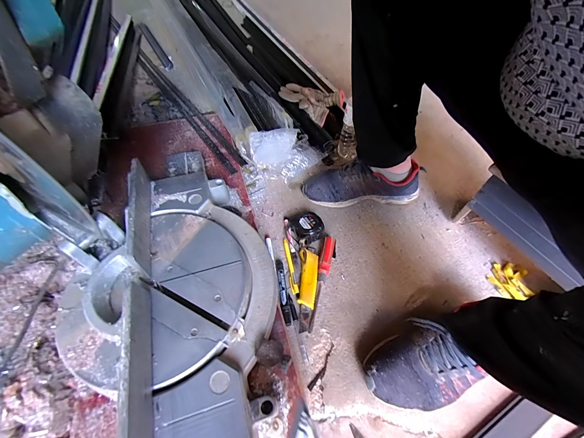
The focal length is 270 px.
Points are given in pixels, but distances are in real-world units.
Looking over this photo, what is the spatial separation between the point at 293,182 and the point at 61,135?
0.50 m

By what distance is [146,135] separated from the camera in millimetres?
743

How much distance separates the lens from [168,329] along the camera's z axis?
15.12 inches

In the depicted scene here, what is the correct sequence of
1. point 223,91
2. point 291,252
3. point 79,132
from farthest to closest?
point 223,91, point 291,252, point 79,132

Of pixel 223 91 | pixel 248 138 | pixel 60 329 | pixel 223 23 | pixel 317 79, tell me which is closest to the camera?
pixel 60 329

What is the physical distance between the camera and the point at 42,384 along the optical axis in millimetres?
379

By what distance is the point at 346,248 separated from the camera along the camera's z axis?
1.961 ft

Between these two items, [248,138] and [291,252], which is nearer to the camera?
[291,252]

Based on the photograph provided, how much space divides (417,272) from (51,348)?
2.176 ft

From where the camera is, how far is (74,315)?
0.39 metres

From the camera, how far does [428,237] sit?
623 mm

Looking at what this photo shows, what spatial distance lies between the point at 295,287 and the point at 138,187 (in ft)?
1.11

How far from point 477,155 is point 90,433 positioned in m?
1.05

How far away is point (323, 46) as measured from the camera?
4.017 ft

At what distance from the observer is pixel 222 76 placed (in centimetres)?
81.3

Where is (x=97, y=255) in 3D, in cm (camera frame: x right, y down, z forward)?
(-31.6, 5.9, 43.5)

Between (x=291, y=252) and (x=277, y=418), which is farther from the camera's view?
(x=291, y=252)

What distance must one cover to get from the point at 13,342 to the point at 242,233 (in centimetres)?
40.7

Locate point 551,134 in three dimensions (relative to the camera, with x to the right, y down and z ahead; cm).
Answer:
(26.2, -8.5, 27.0)

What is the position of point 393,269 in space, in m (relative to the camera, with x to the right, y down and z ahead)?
(0.215, 0.108, 0.570)

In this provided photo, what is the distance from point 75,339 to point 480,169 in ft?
3.17

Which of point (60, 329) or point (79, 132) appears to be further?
point (60, 329)

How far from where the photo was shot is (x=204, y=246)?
46.4 cm
